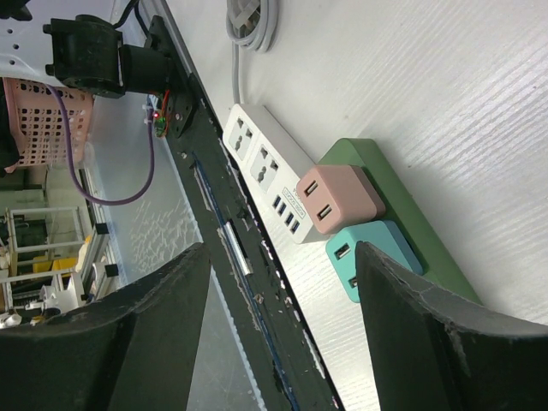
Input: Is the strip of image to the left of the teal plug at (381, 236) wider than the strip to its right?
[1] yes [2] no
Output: 1
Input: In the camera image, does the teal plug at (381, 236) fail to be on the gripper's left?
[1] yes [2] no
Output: 1
